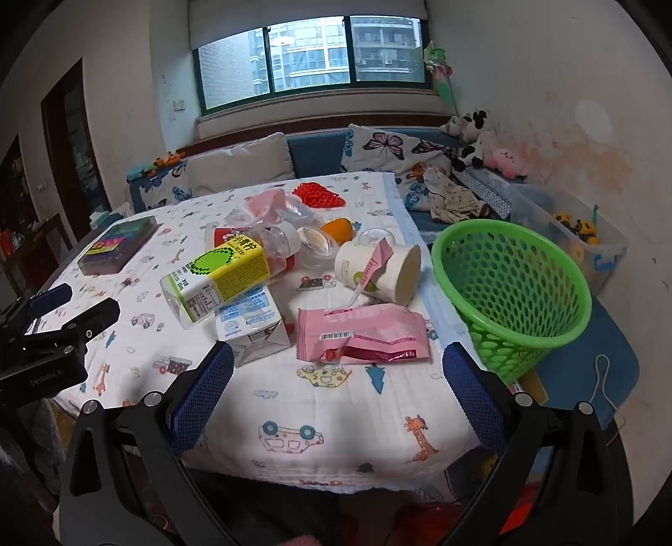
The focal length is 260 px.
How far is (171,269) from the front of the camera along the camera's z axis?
1.318 feet

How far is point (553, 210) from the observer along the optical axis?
78.2 centimetres

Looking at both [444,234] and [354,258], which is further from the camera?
[444,234]

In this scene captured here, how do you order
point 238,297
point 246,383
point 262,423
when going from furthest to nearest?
point 238,297, point 246,383, point 262,423

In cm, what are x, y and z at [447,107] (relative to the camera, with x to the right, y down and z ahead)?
(81.9, -122.2, 152.3)

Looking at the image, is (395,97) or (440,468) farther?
(395,97)

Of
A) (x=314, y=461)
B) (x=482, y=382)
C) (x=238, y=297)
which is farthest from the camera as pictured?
(x=238, y=297)

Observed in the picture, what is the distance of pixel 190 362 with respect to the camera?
24.2 centimetres

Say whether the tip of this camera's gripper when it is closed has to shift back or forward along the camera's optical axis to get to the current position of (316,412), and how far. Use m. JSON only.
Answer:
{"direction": "forward", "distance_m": 0.066}

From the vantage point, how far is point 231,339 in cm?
21.4

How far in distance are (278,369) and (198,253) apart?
1.025 feet

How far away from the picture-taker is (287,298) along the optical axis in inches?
12.36

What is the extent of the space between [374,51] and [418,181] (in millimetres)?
1449

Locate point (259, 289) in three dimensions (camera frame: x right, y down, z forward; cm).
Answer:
(-8.5, 1.9, 27.0)

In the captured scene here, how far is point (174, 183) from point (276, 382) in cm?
151.8

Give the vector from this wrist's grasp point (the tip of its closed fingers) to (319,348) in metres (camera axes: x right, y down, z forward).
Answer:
(-0.018, 0.034, 0.098)

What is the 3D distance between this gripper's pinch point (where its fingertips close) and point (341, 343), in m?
0.103

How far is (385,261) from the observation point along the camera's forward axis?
0.258m

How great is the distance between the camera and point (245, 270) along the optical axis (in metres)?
0.248

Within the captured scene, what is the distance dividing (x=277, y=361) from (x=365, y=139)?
1.261m

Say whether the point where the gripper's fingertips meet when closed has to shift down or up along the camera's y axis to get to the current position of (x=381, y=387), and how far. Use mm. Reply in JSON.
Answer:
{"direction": "down", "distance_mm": 66}

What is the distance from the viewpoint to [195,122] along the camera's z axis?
1709 millimetres

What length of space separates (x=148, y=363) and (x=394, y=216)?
17.90 inches

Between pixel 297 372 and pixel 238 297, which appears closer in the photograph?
pixel 297 372

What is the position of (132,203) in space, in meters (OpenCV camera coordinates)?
(-1.492, -0.491, 1.394)

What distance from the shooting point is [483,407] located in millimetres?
68

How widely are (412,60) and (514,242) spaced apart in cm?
215.0
